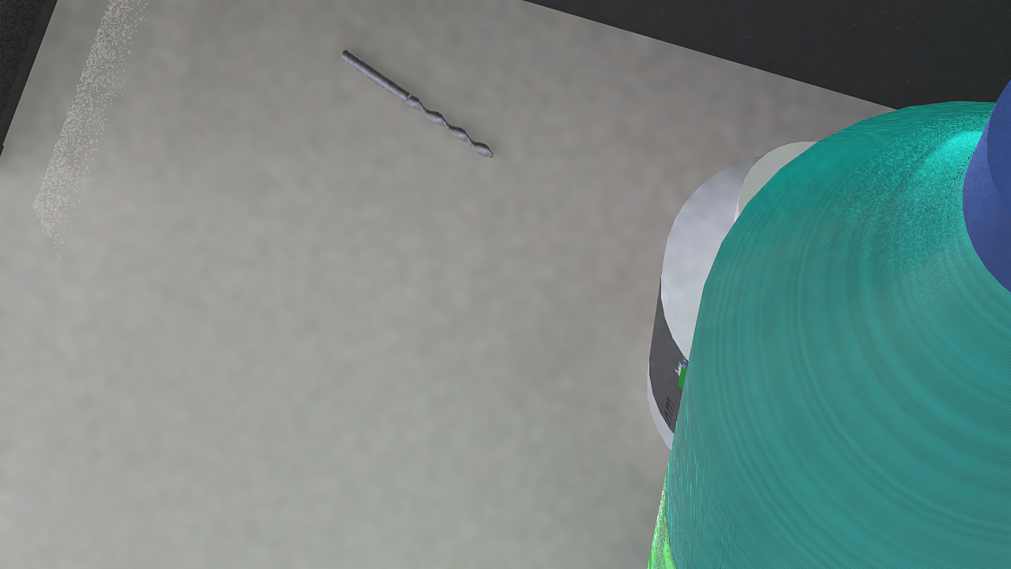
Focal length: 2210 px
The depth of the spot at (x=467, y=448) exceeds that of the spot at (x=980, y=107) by 24.2 centimetres.
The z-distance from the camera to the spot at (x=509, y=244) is 58.7 centimetres.
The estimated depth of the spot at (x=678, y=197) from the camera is 59.1 centimetres.
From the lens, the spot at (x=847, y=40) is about 57.3 centimetres away.
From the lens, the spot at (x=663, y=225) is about 58.8 centimetres away.
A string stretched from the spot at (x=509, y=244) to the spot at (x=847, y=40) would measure 10.3 centimetres.
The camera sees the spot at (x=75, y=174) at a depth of 59.6 centimetres.
